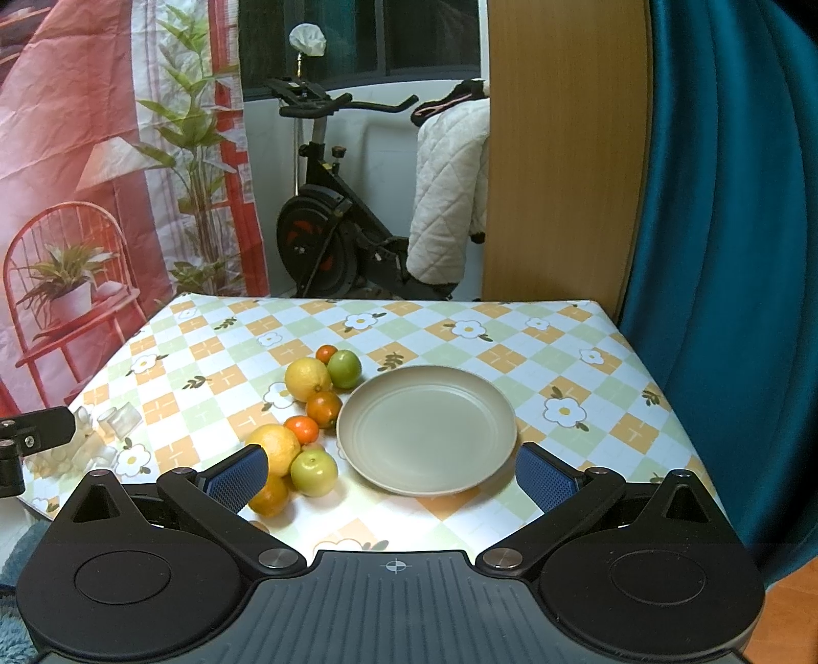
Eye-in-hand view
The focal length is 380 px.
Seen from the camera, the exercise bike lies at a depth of 1383 mm.
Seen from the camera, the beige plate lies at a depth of 428 mm.
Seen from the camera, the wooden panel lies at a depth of 575 mm.
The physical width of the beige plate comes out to 195 mm.
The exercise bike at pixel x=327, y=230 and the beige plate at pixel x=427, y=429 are 1147 mm apart.
